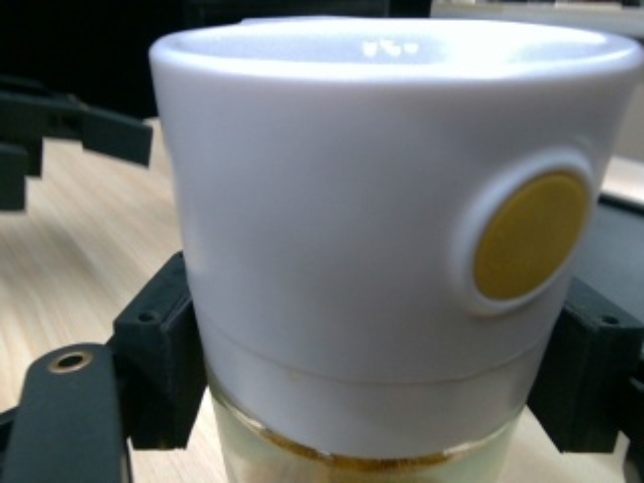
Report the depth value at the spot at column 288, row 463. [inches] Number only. 2.7
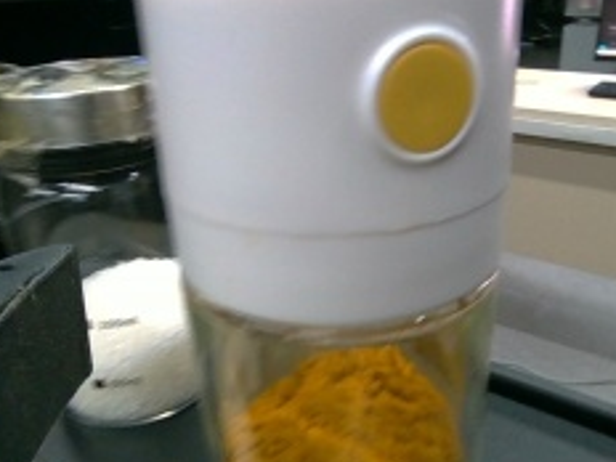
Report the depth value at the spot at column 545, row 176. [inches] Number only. 56.9
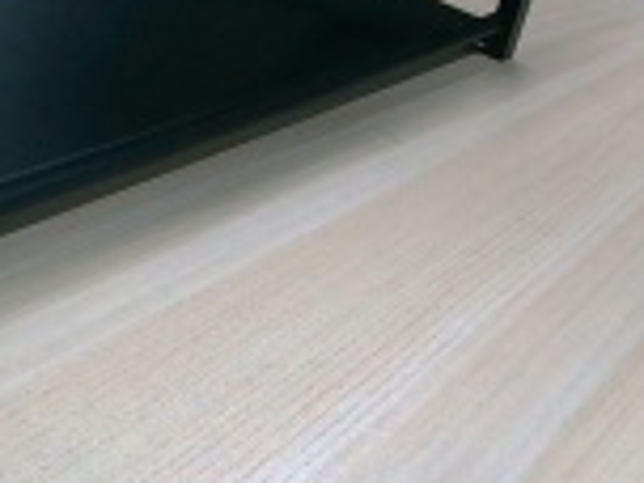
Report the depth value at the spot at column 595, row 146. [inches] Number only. 14.2
